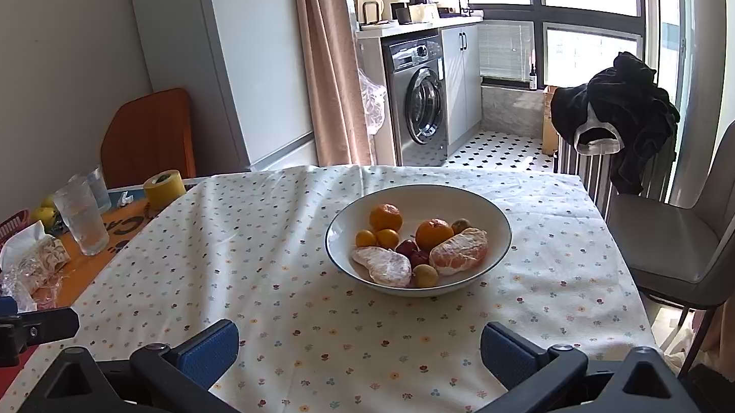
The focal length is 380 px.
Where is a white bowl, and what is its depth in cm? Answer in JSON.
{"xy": [497, 215], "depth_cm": 42.4}
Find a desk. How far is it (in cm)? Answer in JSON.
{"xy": [575, 304], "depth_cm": 33.5}
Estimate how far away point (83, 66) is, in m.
1.047
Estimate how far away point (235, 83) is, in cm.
107.4
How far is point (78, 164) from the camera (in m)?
1.146
